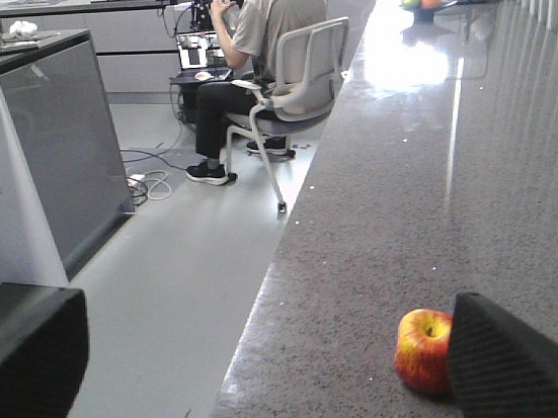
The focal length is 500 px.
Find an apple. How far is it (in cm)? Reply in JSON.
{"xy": [423, 328], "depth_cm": 46.7}
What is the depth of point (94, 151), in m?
2.303
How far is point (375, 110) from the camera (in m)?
1.210
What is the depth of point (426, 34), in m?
1.903
